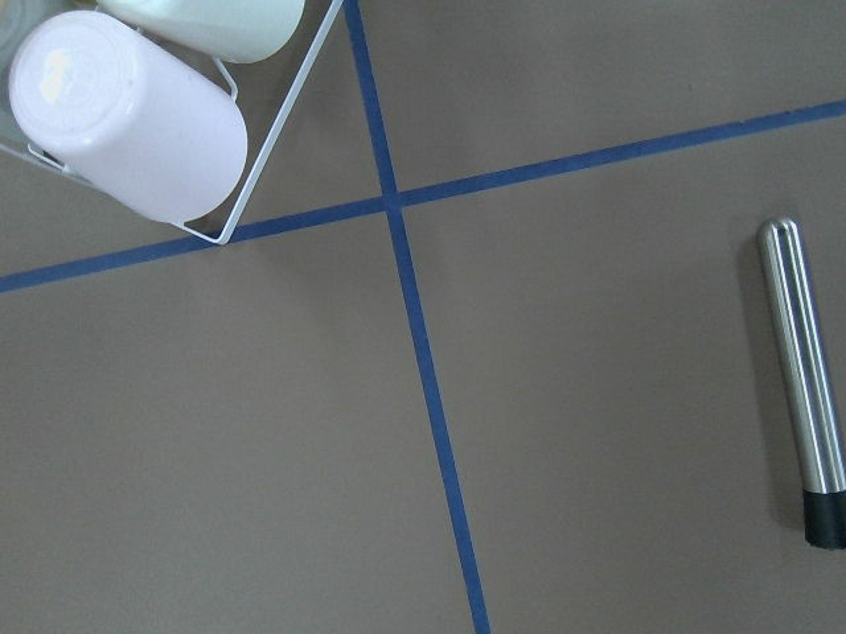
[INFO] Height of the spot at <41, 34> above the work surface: 16.1 cm
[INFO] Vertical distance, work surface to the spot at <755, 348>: 0.0 cm
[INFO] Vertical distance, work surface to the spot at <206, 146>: 11.9 cm
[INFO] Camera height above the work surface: 39.8 cm
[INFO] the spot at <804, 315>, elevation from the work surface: 1.6 cm
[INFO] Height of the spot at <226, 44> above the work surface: 10.7 cm
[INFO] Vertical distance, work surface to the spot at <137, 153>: 14.7 cm
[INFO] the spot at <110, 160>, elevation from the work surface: 15.1 cm
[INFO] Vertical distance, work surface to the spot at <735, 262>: 0.0 cm
